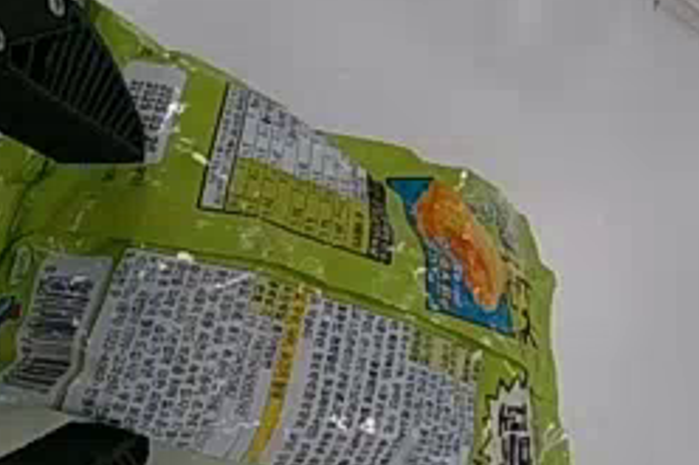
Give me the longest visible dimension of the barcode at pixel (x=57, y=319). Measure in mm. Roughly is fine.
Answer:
32 mm
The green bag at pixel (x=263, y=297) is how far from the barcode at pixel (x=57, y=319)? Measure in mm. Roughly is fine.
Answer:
57 mm
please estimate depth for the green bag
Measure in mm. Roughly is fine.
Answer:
181 mm
